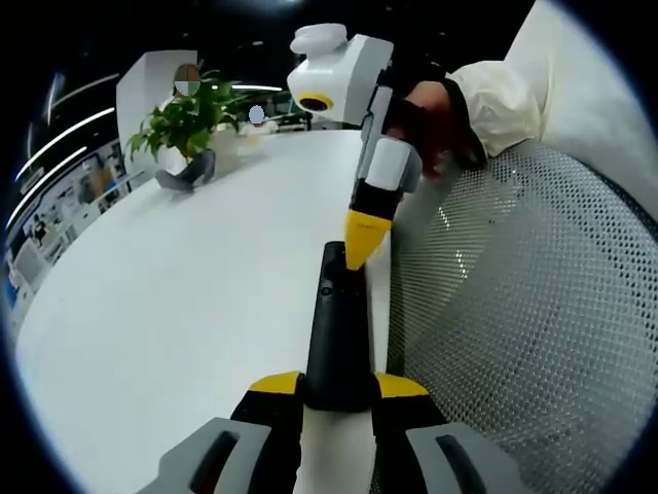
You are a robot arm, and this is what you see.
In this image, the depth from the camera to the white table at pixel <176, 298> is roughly 16.7 cm.
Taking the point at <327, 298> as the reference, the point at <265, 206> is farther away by 15.8 cm.
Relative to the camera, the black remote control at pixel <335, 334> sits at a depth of 12.9 cm.
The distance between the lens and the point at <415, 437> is 4.9 cm.
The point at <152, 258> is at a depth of 21.8 cm.
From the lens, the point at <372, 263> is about 20.2 cm away.
